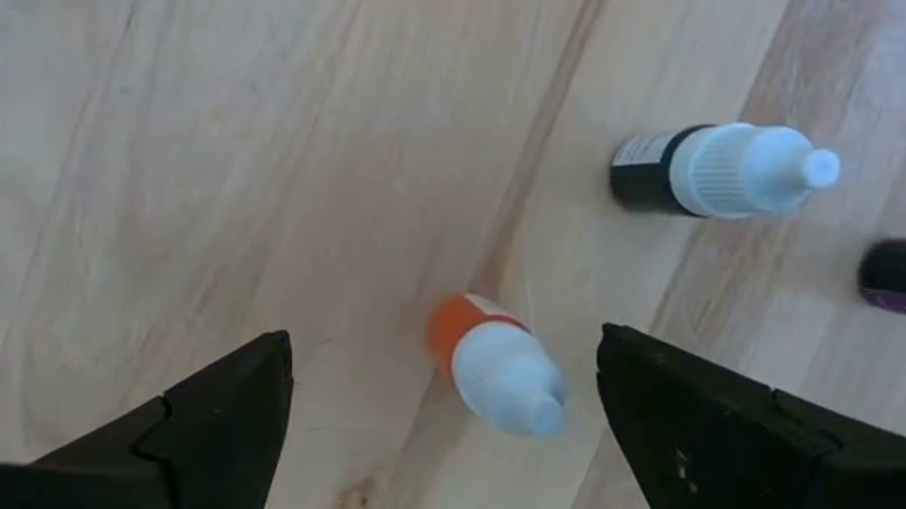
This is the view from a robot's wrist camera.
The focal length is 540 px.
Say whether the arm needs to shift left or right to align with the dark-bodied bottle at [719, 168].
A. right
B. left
A.
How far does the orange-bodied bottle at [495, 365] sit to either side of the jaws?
9 millimeters right
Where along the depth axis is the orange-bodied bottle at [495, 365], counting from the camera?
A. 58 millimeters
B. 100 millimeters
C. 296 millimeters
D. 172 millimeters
B.
